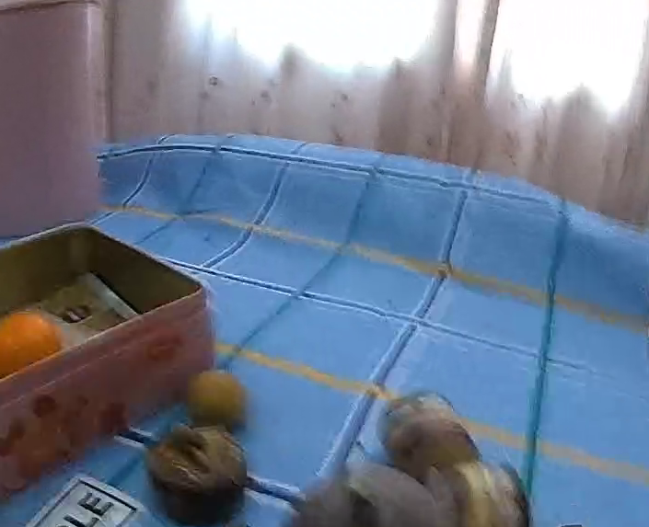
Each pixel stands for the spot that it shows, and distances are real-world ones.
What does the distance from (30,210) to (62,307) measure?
183mm

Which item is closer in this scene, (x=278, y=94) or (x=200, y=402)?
(x=200, y=402)

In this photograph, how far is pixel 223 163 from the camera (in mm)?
507

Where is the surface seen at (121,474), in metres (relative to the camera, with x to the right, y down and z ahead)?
(-0.083, 0.079, 0.204)

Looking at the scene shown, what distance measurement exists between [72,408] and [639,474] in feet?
0.811

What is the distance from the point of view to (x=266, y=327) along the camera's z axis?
0.316 m

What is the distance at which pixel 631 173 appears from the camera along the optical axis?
211.7 centimetres

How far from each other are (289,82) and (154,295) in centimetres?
108.2

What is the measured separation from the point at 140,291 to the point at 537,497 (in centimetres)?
23.3

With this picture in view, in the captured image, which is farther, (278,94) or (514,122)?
(514,122)

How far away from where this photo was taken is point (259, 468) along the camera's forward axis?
8.32 inches

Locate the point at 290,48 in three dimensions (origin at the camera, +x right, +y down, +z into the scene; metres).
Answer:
(-0.090, -0.508, 1.258)

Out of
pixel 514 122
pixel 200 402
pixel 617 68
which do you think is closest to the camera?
pixel 200 402

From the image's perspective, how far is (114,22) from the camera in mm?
1001

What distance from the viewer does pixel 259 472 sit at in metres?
0.210

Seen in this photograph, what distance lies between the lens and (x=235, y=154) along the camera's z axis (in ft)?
1.666

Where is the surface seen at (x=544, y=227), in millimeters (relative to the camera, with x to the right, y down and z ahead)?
(159, -31, 392)

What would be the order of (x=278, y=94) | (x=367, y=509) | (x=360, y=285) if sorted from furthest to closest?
(x=278, y=94) > (x=360, y=285) > (x=367, y=509)

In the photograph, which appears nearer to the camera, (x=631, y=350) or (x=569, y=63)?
(x=631, y=350)

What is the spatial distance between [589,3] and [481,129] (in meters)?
0.711

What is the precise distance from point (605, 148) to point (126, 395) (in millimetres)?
2100

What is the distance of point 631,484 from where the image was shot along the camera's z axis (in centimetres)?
20.6

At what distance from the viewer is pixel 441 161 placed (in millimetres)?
1490
